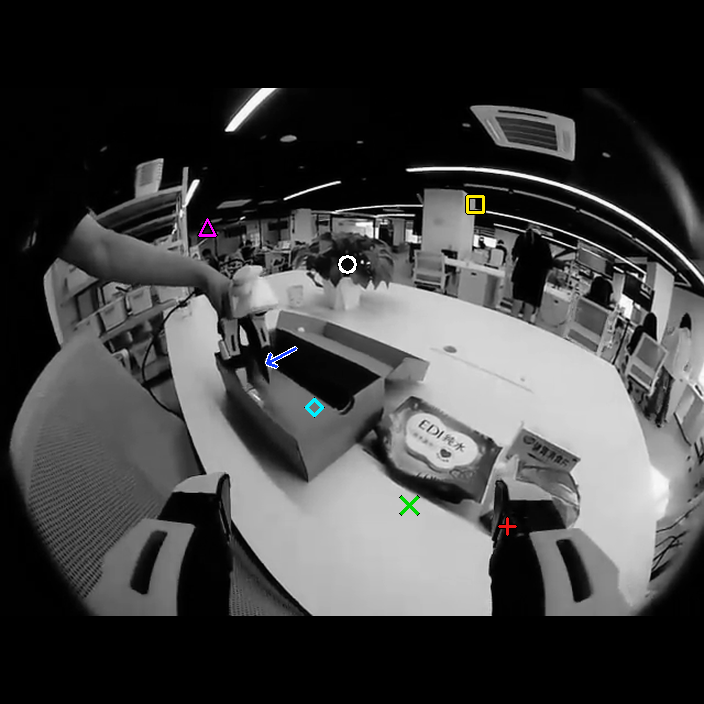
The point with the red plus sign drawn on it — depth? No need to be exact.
Maybe 59 millimetres.

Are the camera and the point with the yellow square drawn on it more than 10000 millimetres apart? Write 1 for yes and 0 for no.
0

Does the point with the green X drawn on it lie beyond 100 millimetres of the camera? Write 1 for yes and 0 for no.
1

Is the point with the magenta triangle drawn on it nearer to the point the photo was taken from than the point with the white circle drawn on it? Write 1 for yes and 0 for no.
0

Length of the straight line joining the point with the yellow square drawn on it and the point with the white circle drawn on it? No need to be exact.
I get 6491 millimetres.

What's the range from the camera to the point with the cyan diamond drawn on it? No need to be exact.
Close to 398 millimetres.

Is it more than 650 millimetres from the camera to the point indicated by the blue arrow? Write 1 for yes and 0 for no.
0

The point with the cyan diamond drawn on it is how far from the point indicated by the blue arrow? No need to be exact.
roughly 117 millimetres

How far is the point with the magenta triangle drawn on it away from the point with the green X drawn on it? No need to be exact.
That's roughly 7244 millimetres.

